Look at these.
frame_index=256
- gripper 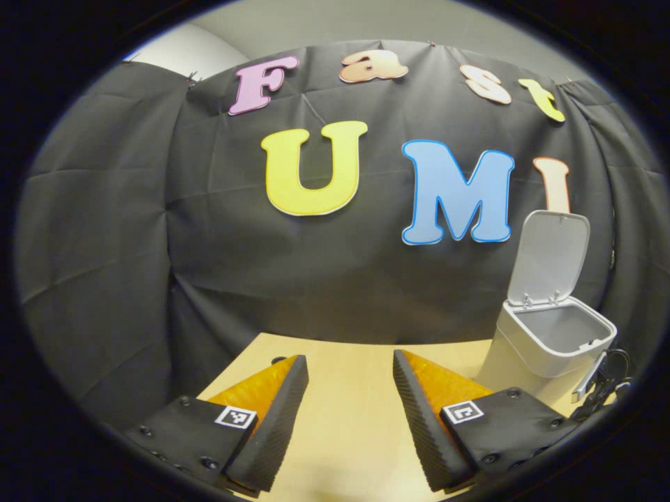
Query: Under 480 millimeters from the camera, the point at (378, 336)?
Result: No.
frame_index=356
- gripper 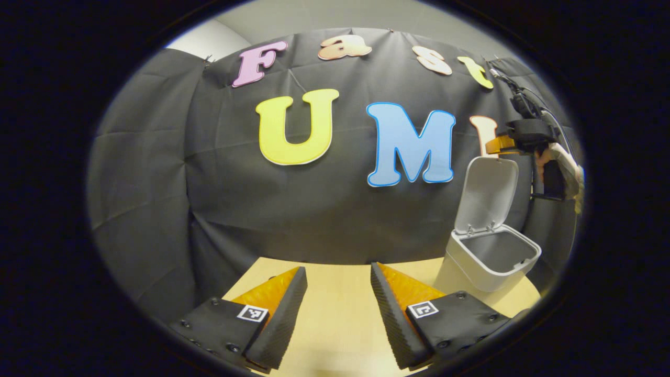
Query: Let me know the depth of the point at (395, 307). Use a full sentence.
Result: From the viewpoint of this photo, the point at (395, 307) is 71 millimeters away.
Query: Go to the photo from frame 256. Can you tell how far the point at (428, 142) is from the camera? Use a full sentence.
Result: The camera sees the point at (428, 142) at a depth of 535 millimeters.
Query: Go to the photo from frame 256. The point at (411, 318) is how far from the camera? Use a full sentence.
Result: The distance from the camera to the point at (411, 318) is 627 millimeters.
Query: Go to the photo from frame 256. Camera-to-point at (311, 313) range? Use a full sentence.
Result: Along the camera's viewing axis, the point at (311, 313) is 697 millimeters out.
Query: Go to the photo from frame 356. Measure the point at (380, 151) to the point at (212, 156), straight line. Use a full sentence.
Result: Between the point at (380, 151) and the point at (212, 156), the distance is 738 millimeters.
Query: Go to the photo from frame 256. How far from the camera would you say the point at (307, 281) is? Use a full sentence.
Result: From the lens, the point at (307, 281) is about 680 millimeters away.
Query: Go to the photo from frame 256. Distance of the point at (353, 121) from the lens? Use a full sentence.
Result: The depth of the point at (353, 121) is 570 millimeters.
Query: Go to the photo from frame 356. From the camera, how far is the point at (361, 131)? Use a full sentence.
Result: Measured from the camera, the point at (361, 131) is 543 millimeters away.
